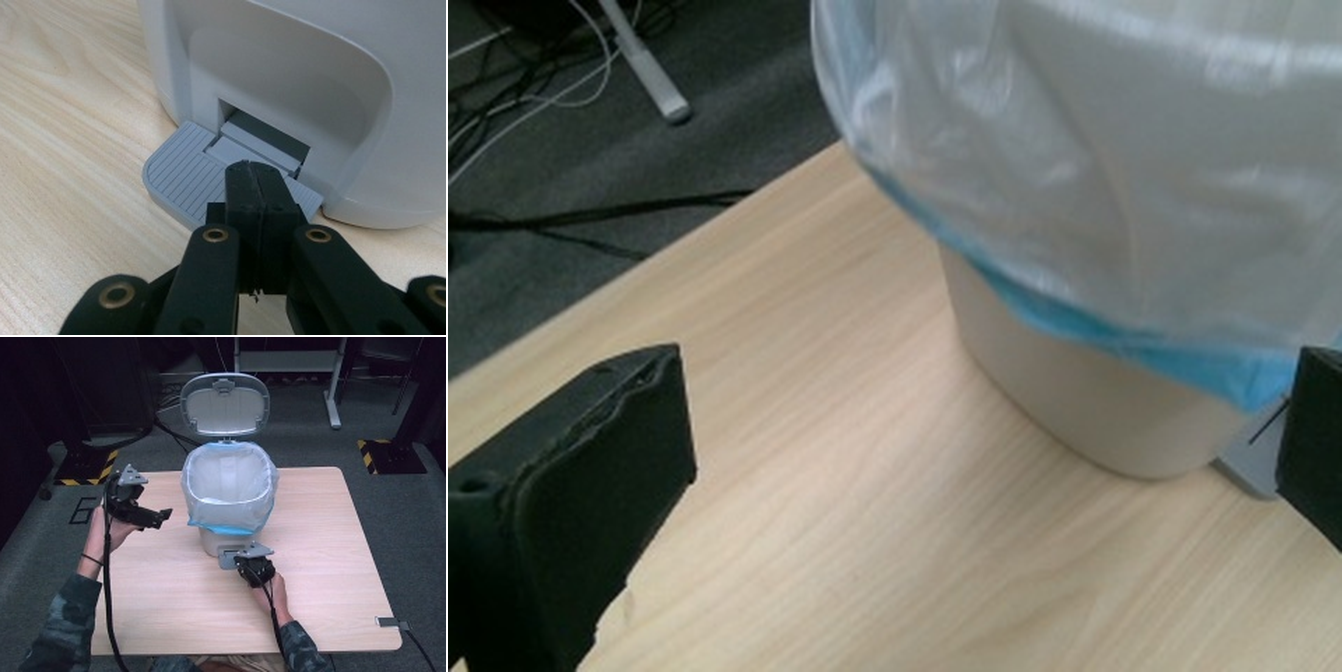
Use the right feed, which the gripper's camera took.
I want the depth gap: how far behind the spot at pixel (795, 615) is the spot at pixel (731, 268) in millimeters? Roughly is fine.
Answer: ~136 millimeters.
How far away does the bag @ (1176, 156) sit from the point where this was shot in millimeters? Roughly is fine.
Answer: ~124 millimeters.
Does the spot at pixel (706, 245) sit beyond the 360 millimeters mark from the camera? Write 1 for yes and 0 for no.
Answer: 1
